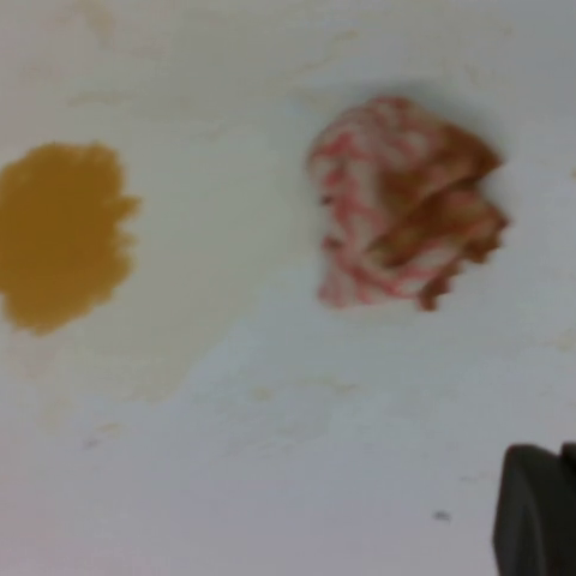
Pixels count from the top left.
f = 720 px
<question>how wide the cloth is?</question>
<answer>approximately 8.0 cm</answer>
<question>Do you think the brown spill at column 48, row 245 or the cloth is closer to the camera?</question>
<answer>the cloth</answer>
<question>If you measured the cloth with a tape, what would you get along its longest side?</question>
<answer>approximately 11.4 cm</answer>
